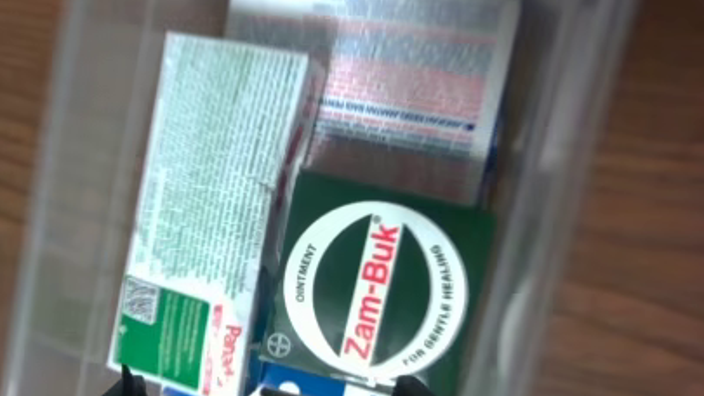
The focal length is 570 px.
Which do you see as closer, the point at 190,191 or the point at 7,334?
the point at 190,191

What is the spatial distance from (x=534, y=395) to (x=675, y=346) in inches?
2.06

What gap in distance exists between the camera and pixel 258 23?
0.658 feet

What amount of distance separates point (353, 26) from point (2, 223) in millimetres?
193

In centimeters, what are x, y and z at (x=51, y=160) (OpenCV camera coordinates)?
(-14.1, -1.8, 24.8)

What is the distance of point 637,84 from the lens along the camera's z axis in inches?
8.66

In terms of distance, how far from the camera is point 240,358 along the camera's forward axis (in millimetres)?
181

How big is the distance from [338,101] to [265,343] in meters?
0.086

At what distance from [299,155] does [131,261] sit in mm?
68

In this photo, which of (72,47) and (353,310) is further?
(72,47)

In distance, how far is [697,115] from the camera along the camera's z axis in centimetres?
21.8

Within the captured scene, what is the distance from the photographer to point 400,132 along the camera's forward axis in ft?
0.649

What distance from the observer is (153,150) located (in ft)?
0.599

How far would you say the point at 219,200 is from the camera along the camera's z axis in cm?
17.9

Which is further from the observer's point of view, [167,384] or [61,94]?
[61,94]

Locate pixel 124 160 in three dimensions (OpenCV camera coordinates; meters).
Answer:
(-0.081, -0.013, 0.192)

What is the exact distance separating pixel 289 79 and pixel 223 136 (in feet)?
0.091

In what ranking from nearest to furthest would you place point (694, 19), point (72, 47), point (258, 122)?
point (258, 122) → point (694, 19) → point (72, 47)

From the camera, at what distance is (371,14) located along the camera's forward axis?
19.6 centimetres

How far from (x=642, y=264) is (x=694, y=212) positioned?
0.082 ft

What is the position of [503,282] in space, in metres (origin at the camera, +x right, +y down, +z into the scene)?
(0.057, 0.033, 0.228)

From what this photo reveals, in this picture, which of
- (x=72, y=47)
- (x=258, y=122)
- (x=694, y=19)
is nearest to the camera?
(x=258, y=122)

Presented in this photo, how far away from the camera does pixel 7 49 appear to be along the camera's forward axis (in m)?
0.249
